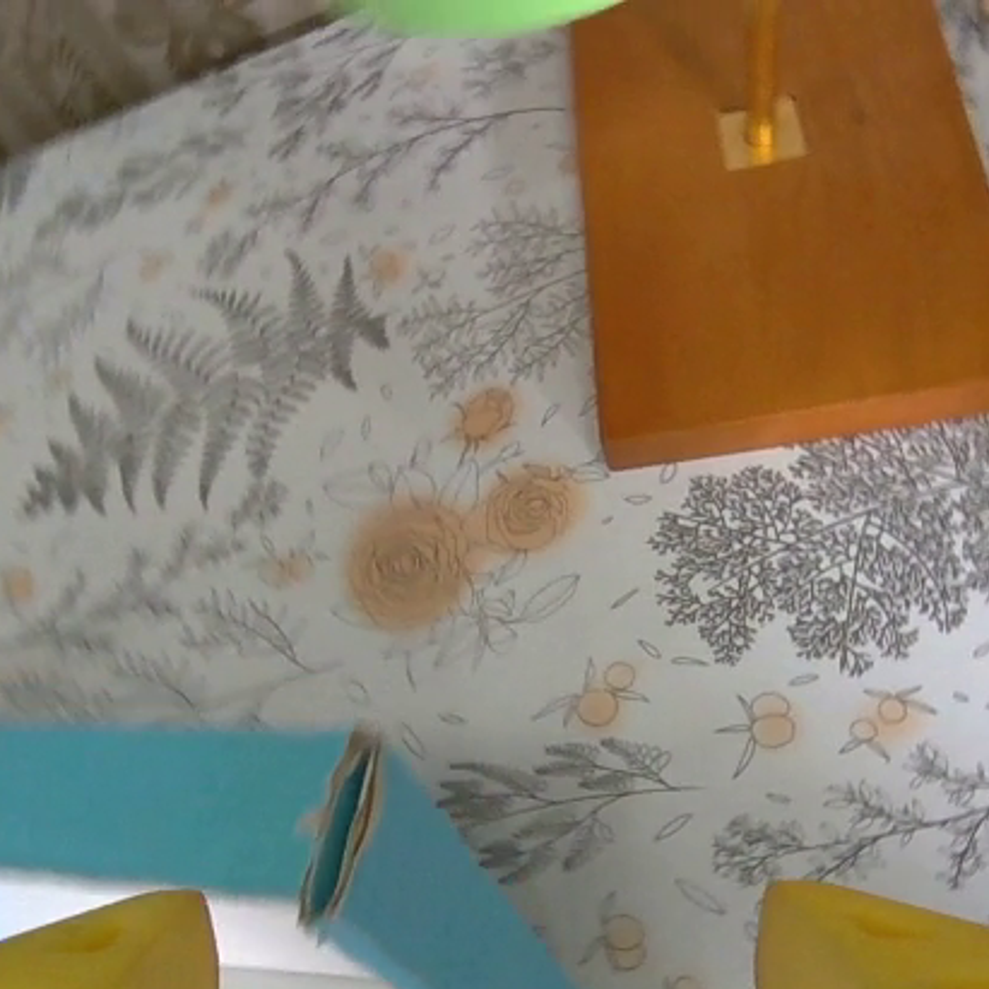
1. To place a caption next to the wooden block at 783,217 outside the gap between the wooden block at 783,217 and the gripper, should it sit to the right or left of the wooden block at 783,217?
Right
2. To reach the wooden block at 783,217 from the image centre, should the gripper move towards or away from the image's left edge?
Away from
